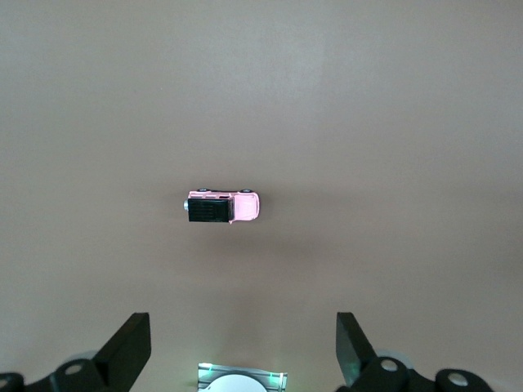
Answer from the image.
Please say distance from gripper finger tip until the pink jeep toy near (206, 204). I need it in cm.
39.2 centimeters
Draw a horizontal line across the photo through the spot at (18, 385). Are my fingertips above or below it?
above
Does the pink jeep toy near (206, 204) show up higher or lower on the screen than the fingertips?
higher
